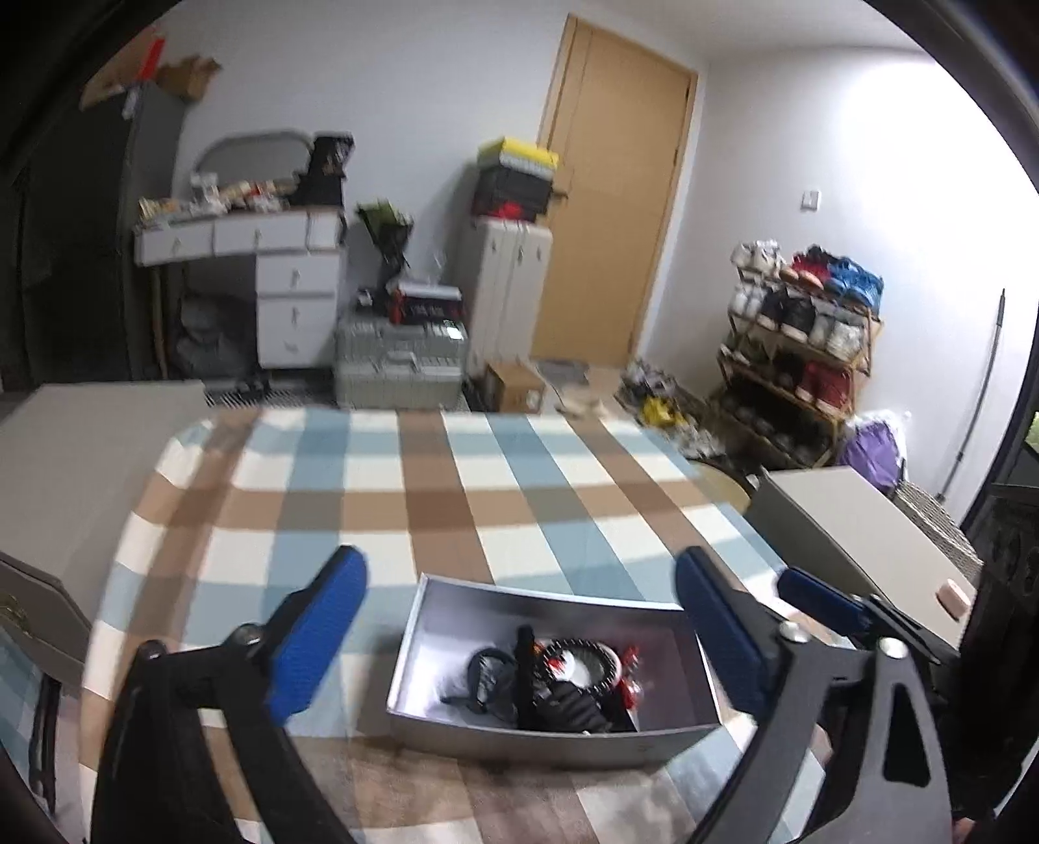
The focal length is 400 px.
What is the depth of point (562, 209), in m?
1.868
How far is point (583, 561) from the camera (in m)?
0.362
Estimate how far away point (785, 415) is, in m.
1.376
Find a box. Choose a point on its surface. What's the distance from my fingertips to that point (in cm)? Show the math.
Where the fingertips would meet: pixel (519, 548), depth ~ 13.1 cm
Box: pixel (513, 388), depth ~ 144.6 cm
Forward = object depth - fingertip depth = 144.6 - 13.1 = 131.5 cm
Right of the fingertips ~ -2.3 cm
Down from the fingertips ~ -23.7 cm
Total distance = sqrt(forward**2 + right**2 + down**2) = sqrt(131.5**2 + (-2.3)**2 + (-23.7)**2) = 133.6 cm
